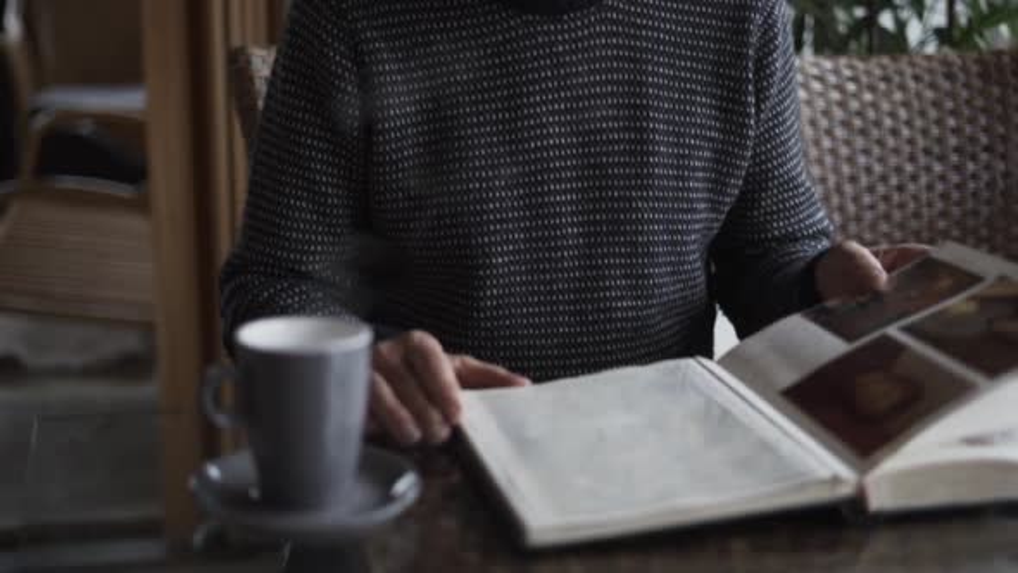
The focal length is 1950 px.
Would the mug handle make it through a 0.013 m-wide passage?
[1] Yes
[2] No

2

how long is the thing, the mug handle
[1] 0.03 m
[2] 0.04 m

2

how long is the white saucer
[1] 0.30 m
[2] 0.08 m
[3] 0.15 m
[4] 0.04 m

3

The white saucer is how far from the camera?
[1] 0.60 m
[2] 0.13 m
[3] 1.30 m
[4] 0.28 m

3

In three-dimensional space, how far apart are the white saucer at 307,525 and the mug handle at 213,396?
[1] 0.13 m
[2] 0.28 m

1

